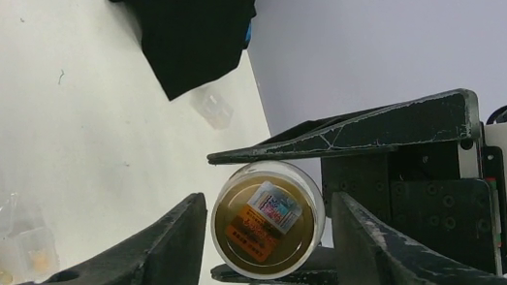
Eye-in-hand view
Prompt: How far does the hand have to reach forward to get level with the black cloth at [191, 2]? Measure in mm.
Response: 363 mm

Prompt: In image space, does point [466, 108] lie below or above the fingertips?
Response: Above

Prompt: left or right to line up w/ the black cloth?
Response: Left

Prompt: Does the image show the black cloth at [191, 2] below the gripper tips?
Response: No

